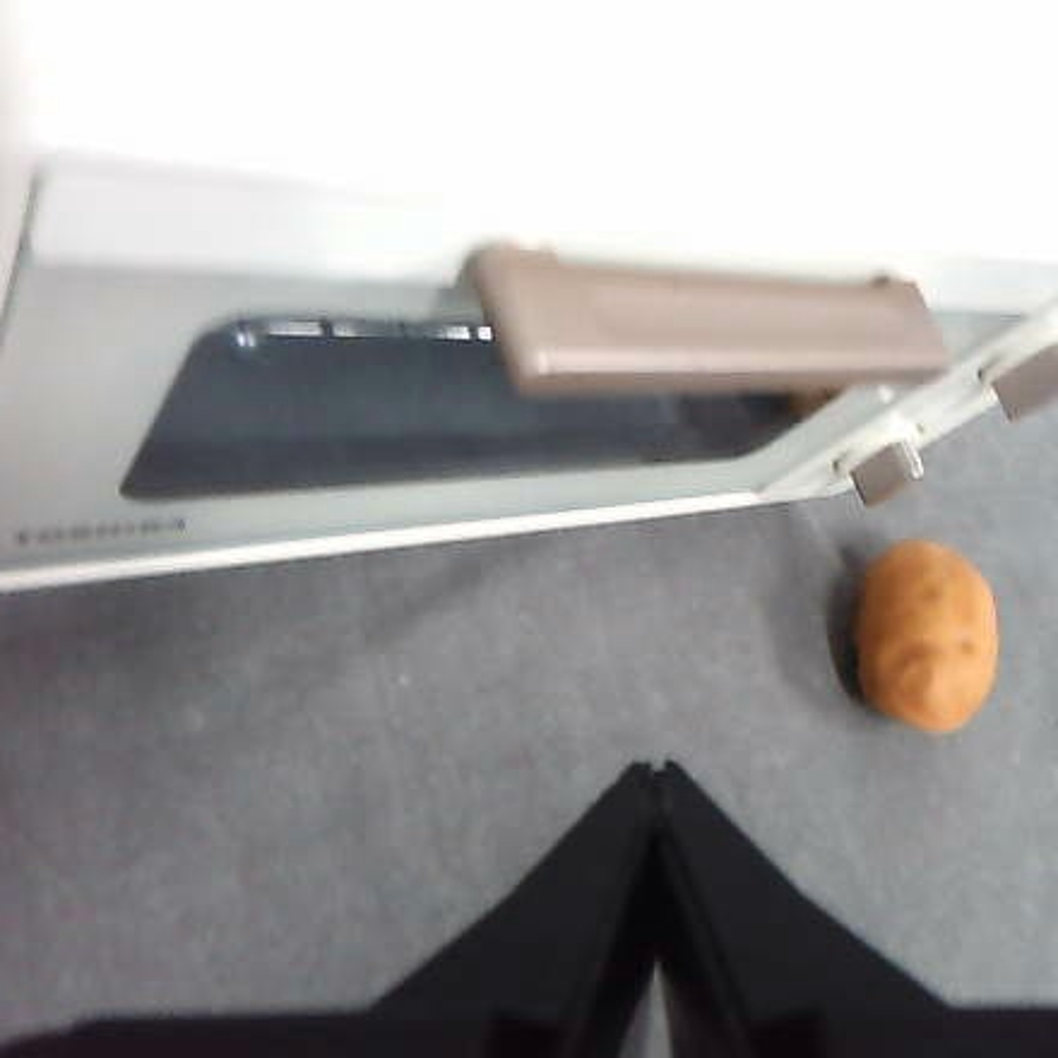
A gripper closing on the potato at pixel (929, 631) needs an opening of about 6.3 cm.
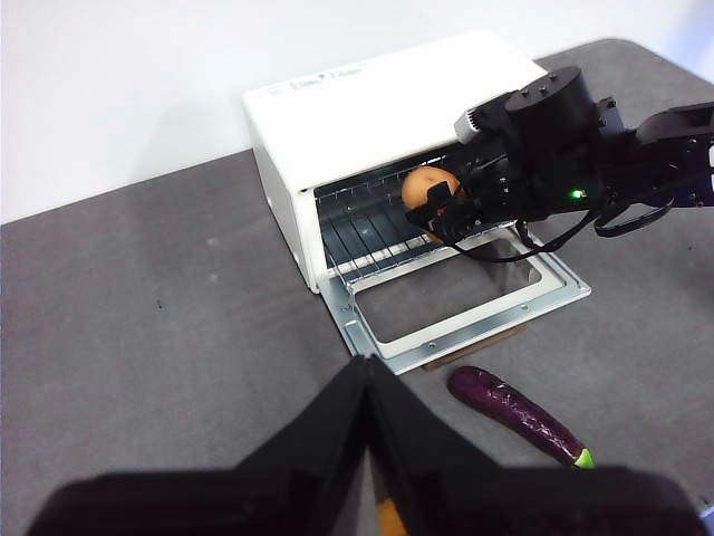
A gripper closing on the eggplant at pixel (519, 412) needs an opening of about 3.6 cm.
